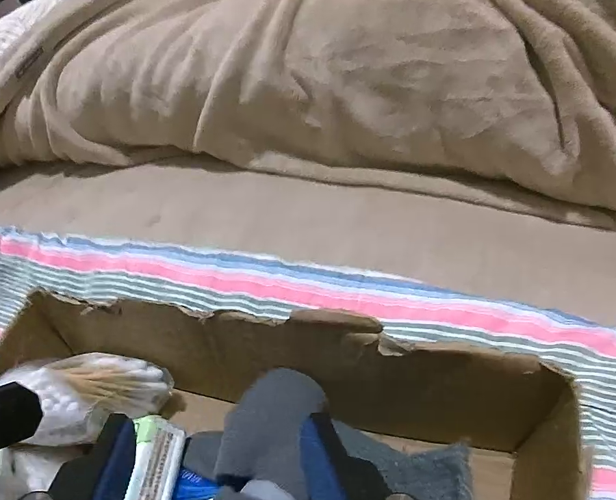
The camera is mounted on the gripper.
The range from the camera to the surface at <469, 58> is 29.3 cm.
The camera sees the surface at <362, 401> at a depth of 16.6 cm.
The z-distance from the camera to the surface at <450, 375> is 14.2 cm.
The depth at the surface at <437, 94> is 30.9 cm.
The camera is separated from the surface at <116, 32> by 40.3 cm.
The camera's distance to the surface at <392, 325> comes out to 21.9 cm.
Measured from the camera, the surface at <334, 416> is 17.9 cm away.
